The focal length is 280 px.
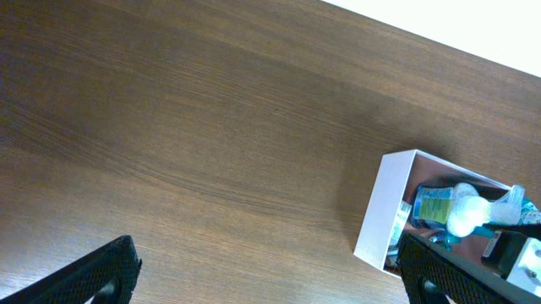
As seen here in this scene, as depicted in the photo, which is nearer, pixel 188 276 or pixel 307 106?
pixel 188 276

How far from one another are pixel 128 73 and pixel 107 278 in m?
0.476

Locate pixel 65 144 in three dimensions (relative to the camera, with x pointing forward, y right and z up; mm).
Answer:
(445, -339, 13)

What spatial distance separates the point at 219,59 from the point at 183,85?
8.1 cm

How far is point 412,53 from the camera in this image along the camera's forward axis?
547mm

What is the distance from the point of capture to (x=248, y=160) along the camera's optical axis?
1.573 ft

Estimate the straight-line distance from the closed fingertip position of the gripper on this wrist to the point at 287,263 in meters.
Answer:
0.403

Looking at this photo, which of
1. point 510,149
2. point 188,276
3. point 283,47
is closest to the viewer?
point 188,276

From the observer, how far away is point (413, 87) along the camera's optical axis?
0.539m

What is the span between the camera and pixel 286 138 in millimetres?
493

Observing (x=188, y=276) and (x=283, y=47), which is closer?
(x=188, y=276)

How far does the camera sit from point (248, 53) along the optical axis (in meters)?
0.504

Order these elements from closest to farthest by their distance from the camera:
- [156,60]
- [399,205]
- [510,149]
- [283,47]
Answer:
[399,205], [156,60], [283,47], [510,149]

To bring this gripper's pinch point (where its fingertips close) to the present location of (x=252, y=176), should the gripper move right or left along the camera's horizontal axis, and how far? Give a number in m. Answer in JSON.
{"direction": "left", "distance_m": 0.034}

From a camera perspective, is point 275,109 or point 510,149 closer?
point 275,109

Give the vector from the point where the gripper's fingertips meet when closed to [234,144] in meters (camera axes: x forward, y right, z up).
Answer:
(0.385, -0.065, 0.048)

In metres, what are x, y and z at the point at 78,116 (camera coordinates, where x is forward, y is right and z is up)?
(0.453, -0.324, 0.061)

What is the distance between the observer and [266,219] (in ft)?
1.546

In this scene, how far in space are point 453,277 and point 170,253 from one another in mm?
452

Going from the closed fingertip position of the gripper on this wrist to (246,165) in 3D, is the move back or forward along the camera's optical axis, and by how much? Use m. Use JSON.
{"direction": "forward", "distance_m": 0.383}

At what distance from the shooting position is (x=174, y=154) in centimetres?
46.5

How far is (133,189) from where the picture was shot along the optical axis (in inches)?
17.70

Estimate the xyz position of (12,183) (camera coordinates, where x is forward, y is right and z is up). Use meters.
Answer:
(0.428, -0.410, -0.049)

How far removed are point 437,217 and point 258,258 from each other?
296 mm

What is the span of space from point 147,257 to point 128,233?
0.050 metres

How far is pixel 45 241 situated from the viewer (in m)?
0.424

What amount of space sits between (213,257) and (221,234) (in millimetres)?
39
